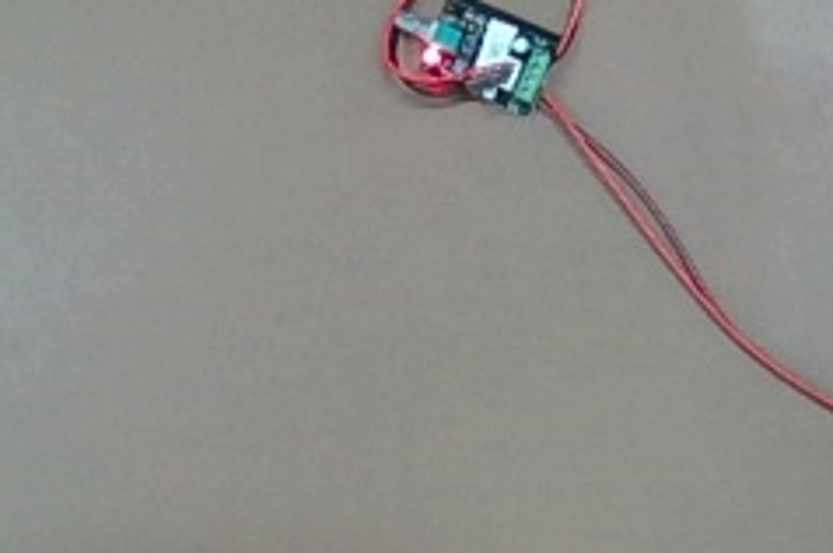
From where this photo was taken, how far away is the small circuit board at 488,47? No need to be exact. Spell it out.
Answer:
fifty-four centimetres
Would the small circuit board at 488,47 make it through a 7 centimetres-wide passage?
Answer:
yes
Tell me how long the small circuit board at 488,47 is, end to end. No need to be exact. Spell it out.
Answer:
five centimetres
